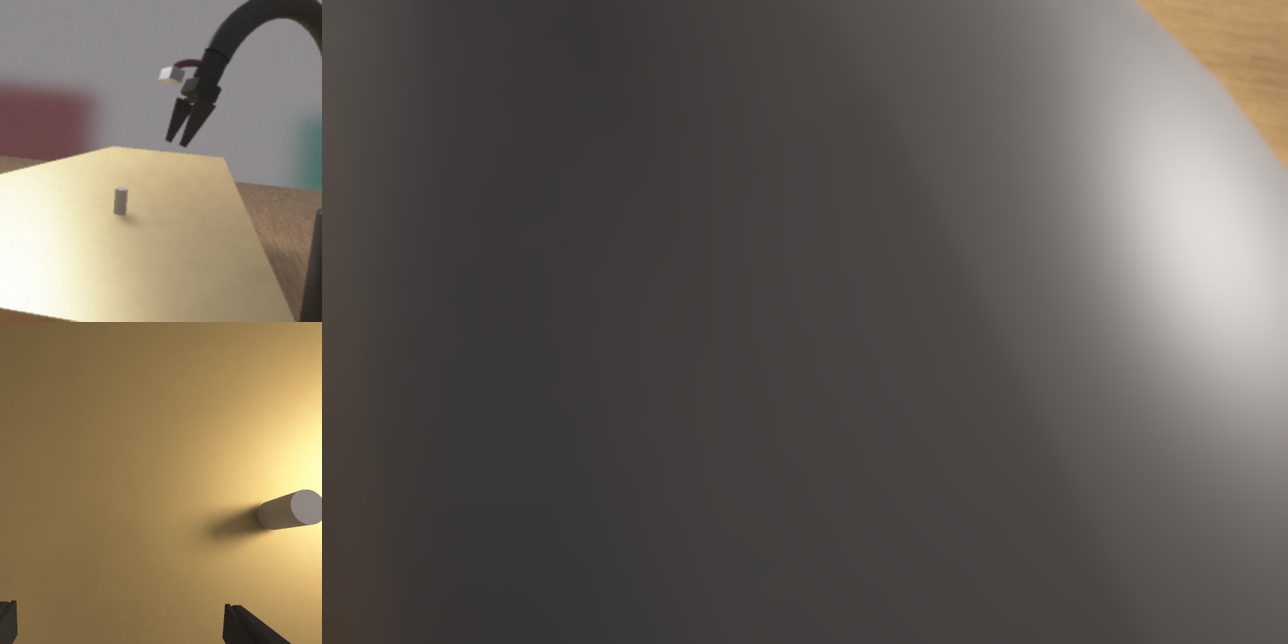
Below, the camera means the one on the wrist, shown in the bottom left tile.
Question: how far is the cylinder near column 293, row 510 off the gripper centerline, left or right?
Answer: right 14.4 centimeters

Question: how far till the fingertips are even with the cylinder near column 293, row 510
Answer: approx. 14.2 centimeters

